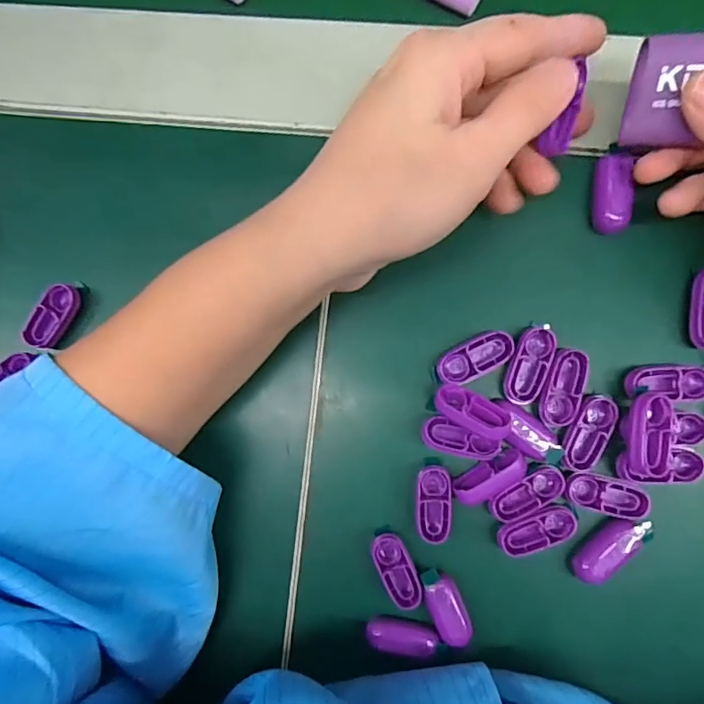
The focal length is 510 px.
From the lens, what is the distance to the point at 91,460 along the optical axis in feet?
0.575

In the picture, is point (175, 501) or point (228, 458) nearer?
point (175, 501)

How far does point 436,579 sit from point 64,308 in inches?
8.48

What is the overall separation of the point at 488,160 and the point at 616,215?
0.084 metres

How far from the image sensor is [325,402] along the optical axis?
0.236 metres

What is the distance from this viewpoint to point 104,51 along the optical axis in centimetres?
24.5

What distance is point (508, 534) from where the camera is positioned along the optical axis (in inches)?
8.63

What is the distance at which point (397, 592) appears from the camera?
222 mm

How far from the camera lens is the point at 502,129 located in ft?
0.582

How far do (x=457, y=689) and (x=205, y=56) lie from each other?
296mm

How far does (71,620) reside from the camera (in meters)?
0.177

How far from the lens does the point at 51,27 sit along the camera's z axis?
24.2 cm

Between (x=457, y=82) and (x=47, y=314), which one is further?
(x=47, y=314)

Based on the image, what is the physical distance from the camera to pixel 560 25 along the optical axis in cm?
19.3

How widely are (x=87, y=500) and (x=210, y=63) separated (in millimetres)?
200

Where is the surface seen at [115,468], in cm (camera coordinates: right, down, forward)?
(-8.7, 4.4, 18.0)

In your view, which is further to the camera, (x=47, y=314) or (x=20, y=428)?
(x=47, y=314)

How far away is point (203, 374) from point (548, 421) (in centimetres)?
14.8

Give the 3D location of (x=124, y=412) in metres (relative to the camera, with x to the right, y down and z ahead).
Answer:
(-0.080, 0.023, 0.175)

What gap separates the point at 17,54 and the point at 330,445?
0.751 feet

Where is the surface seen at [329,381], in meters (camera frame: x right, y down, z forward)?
(-0.011, 0.016, 0.238)
